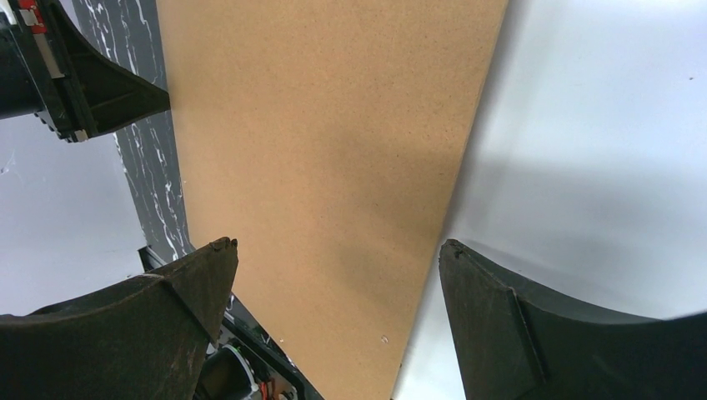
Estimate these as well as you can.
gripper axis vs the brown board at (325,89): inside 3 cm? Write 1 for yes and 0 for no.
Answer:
1
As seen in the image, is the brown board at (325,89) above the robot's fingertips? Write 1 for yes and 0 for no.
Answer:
1
